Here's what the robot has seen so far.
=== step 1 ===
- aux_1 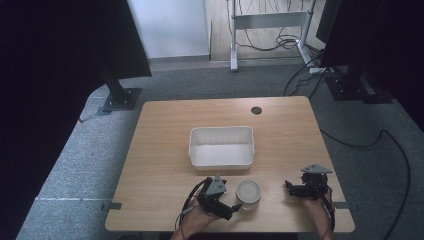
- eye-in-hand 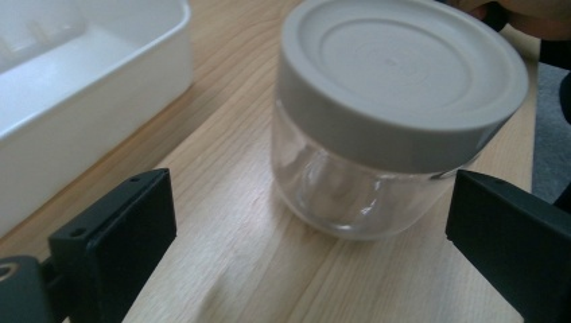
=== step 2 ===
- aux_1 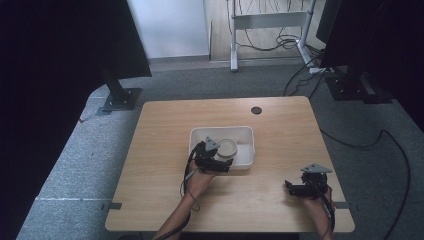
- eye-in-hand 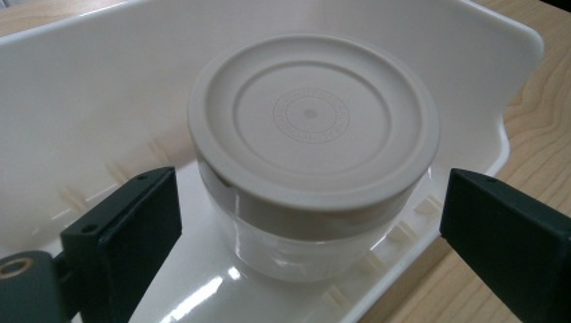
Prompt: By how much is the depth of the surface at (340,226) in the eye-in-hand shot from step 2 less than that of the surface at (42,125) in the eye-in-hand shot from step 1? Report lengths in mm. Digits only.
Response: 35

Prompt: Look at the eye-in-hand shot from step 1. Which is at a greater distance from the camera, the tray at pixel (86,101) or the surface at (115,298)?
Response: tray at pixel (86,101)

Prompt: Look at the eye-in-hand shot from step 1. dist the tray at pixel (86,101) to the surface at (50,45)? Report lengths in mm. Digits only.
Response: 142

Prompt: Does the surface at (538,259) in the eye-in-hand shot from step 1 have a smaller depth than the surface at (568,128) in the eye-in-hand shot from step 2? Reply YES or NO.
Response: YES

